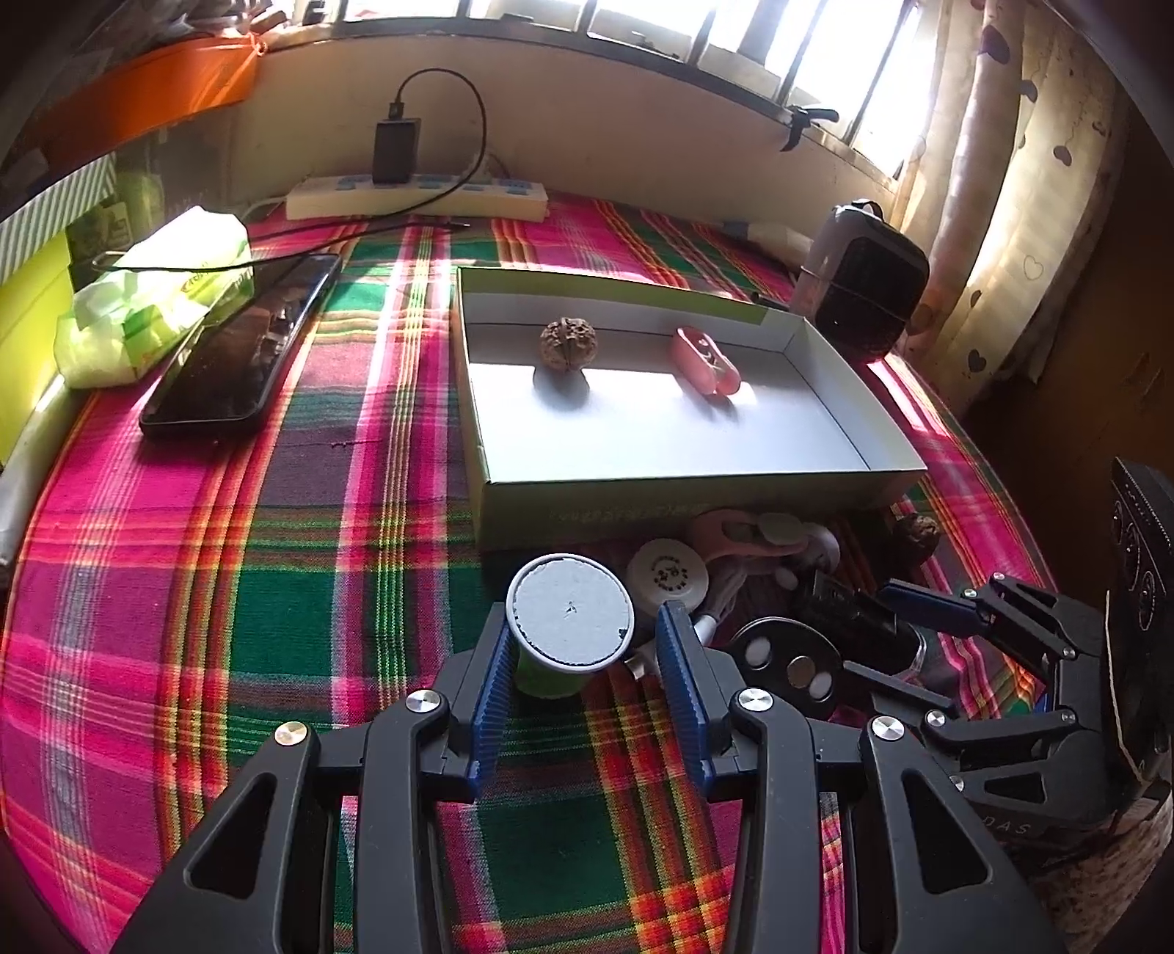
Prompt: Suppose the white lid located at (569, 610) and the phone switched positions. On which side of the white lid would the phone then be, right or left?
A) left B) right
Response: B

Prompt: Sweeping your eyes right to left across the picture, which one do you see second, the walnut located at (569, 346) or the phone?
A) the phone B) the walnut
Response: A

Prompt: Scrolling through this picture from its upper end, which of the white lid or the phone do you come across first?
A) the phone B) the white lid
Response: A

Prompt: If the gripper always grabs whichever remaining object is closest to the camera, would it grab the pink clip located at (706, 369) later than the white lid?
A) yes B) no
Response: A

